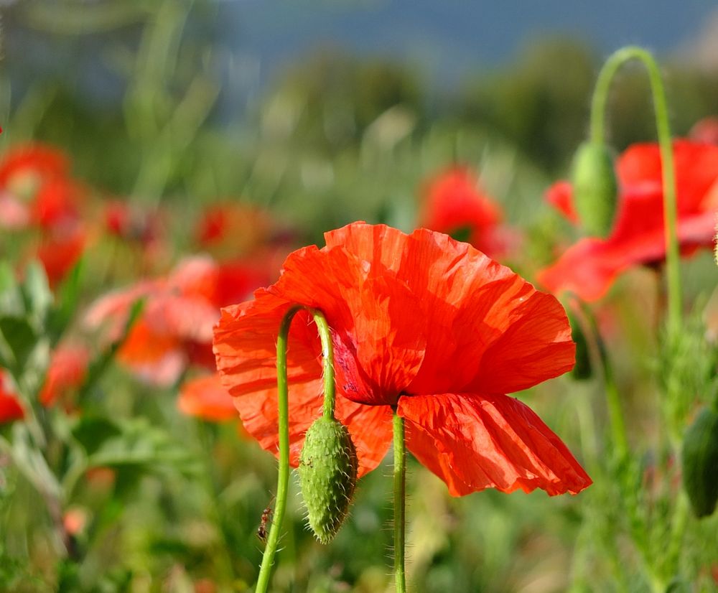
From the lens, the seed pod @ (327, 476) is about 218 millimetres away.
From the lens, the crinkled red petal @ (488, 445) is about 228 millimetres away.
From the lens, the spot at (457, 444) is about 233 millimetres away.
